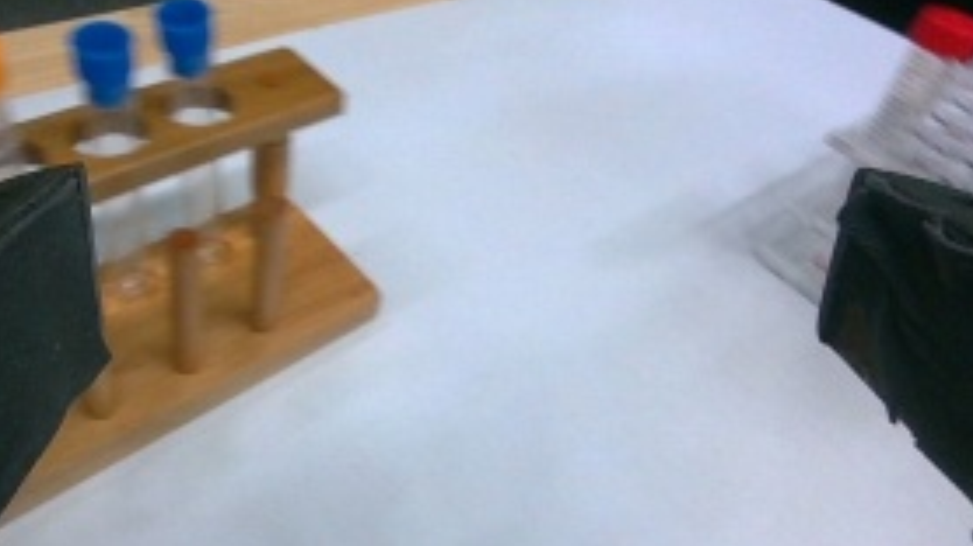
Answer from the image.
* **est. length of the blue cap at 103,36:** 2.2 cm.
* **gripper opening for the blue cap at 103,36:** 1.4 cm.
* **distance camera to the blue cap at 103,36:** 19.7 cm.
